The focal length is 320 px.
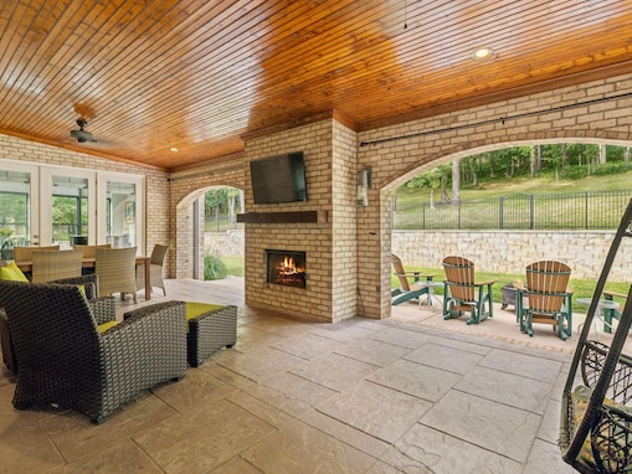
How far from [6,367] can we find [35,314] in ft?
4.67

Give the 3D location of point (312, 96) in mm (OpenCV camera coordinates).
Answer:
(-27, -1718, 3949)

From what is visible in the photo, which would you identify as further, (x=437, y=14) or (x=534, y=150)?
(x=534, y=150)

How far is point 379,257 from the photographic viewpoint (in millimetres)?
4540

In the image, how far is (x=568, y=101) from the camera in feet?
10.4

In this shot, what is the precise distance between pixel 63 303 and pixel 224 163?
5.52 meters

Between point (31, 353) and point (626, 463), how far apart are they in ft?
10.7

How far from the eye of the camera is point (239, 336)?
3.87m

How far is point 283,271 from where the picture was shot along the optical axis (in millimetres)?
5032

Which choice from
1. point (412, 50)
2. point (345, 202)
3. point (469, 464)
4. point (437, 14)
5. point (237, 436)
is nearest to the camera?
point (469, 464)

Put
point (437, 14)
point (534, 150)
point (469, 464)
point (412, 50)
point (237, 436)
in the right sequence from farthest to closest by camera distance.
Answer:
1. point (534, 150)
2. point (412, 50)
3. point (437, 14)
4. point (237, 436)
5. point (469, 464)

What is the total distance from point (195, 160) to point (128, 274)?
11.4ft

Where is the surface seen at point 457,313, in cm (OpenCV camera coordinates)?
(236, 126, 519)

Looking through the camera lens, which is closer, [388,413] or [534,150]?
[388,413]

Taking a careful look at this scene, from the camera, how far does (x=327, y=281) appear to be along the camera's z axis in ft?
14.4

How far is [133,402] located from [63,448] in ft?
1.67

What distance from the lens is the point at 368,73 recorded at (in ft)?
10.9

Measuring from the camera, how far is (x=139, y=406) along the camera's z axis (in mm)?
2369

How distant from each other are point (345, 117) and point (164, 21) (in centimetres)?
245

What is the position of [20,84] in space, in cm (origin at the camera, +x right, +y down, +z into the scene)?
(-354, -184, 414)

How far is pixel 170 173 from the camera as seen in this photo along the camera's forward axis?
28.3 ft

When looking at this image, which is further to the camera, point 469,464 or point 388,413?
point 388,413

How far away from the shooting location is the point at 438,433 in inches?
77.2
